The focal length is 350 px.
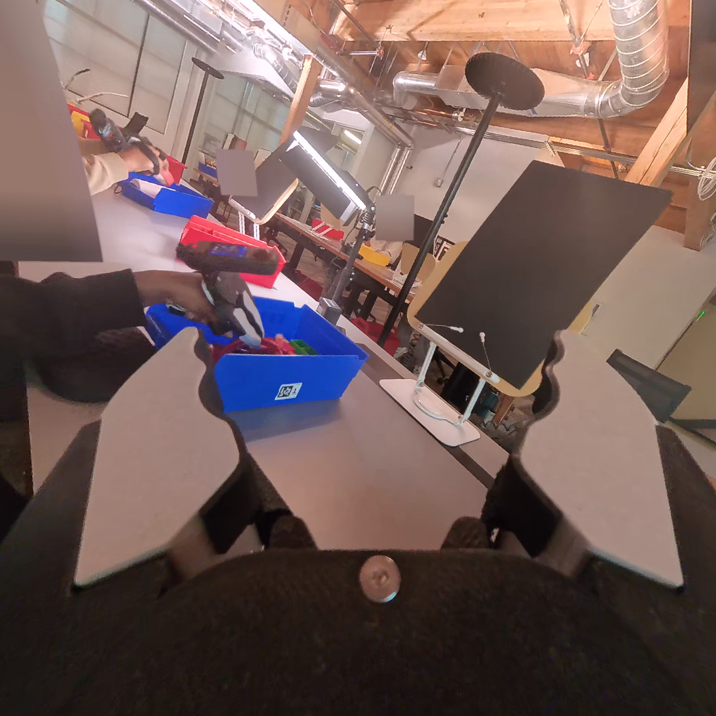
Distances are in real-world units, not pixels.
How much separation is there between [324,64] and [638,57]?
402.4cm

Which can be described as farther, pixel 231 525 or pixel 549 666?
pixel 231 525

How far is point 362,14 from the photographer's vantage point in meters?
4.21

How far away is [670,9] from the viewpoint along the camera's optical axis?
2180 mm

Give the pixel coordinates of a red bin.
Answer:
(225,239)

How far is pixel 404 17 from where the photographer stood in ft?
12.33

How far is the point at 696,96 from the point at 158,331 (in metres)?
2.92

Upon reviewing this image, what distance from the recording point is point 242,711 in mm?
42

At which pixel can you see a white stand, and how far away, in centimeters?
(433,417), 75.9 centimeters

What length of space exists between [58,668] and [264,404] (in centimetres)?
49.1

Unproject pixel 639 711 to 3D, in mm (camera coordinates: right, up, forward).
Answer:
(32, -39, 39)

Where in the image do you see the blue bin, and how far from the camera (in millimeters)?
(279, 381), 516 millimeters

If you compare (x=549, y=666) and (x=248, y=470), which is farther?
(x=248, y=470)

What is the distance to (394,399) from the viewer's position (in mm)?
763

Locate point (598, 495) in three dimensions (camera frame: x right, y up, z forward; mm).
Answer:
(46, -26, 64)

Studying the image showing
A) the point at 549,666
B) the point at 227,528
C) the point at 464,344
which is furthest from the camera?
the point at 464,344

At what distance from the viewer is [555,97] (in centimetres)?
284.5

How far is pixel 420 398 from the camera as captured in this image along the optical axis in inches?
31.77

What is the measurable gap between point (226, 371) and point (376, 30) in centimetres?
545.1

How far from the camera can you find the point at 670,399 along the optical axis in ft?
6.41

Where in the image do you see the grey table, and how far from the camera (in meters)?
(359, 463), 0.529 meters
